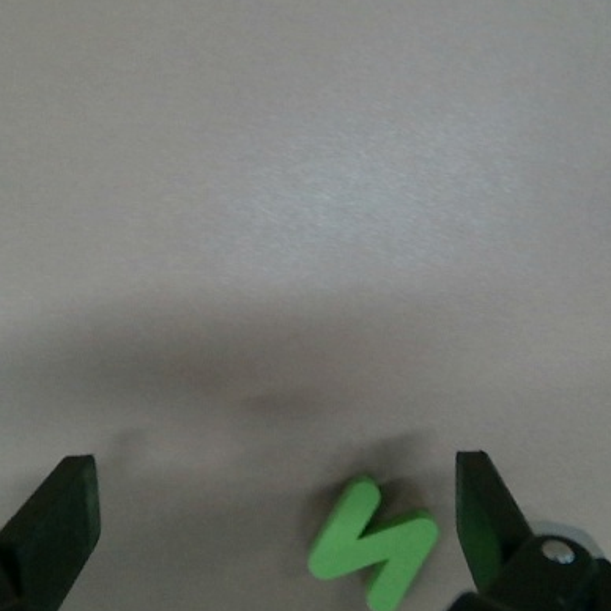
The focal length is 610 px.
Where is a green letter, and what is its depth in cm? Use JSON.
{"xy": [374, 547], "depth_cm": 17.2}
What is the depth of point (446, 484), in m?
0.177
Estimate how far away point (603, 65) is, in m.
0.181
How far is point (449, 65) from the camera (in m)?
0.180
